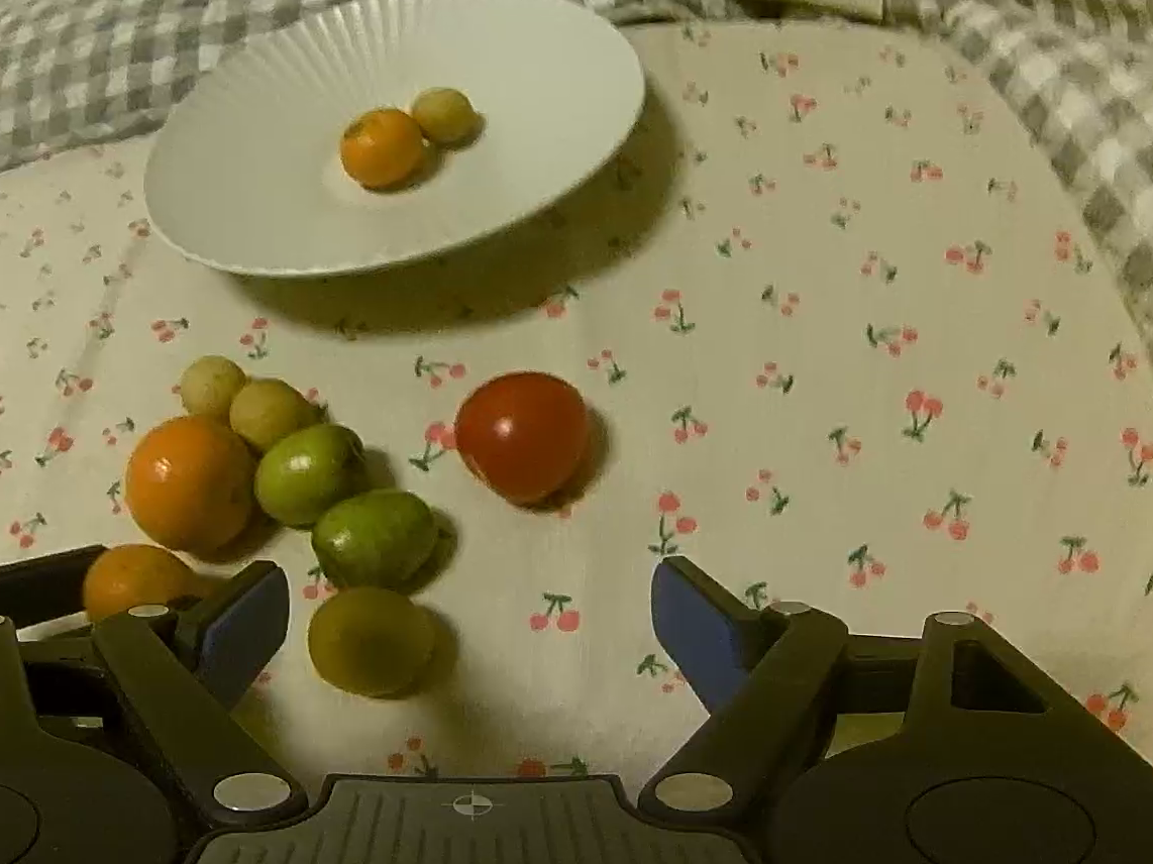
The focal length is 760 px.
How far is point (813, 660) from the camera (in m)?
0.08
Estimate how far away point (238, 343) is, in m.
0.28
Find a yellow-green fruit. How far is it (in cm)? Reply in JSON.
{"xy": [372, 640], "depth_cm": 17.8}
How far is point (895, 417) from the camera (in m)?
0.20
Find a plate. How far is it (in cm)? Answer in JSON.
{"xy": [271, 118], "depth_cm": 33.2}
